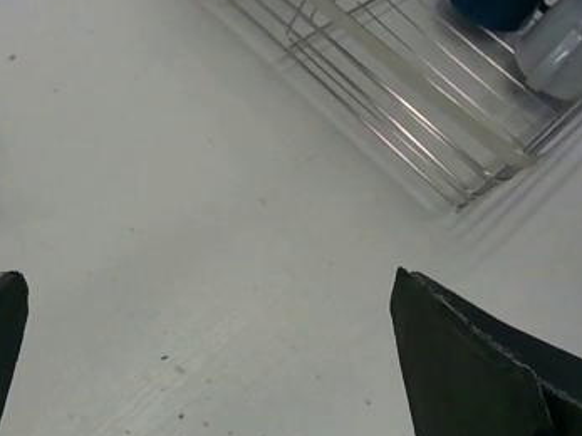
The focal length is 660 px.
Is the surface at x=457, y=354 at a shallower depth than the surface at x=217, y=337? (Y/N)
Y
Is the surface at x=467, y=327 at a shallower depth than the surface at x=400, y=227? (Y/N)
Y
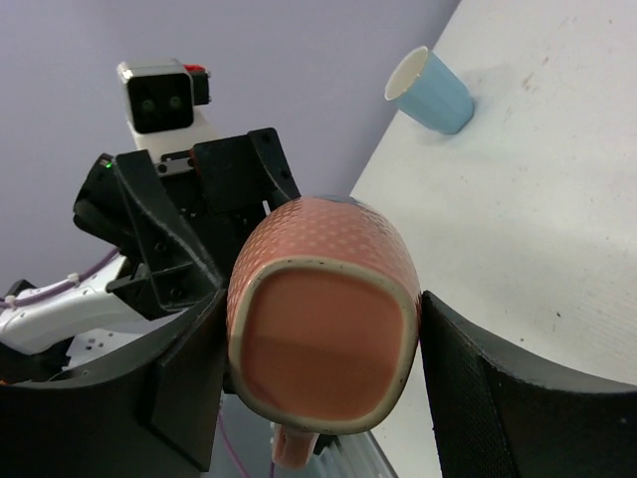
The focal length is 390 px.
Is the surface at x=406, y=428 at a shallower depth than the surface at x=404, y=164? (Y/N)
Y
Is the surface at x=428, y=209 at a shallower depth than the surface at x=576, y=217? (Y/N)
N
